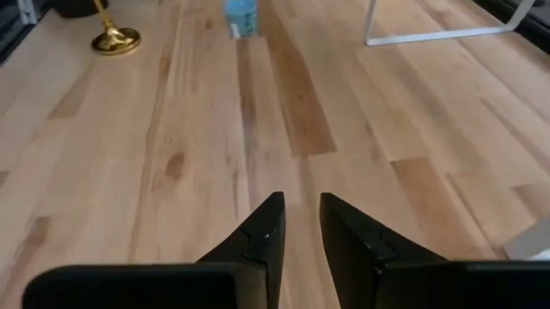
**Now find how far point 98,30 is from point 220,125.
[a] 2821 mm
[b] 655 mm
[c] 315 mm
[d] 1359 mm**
c

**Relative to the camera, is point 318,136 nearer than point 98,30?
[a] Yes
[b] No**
a

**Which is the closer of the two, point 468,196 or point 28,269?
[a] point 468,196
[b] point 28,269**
b

